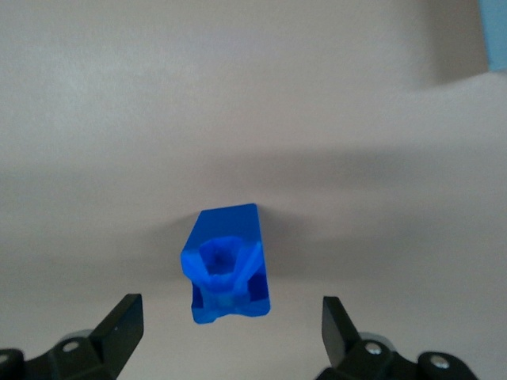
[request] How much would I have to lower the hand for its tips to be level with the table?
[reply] 9.1 cm.
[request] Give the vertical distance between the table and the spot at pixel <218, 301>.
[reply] 8.5 cm.
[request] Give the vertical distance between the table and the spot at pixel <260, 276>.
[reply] 7.3 cm.
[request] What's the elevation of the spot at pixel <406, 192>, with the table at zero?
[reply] 0.0 cm.
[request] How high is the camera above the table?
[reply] 23.1 cm.
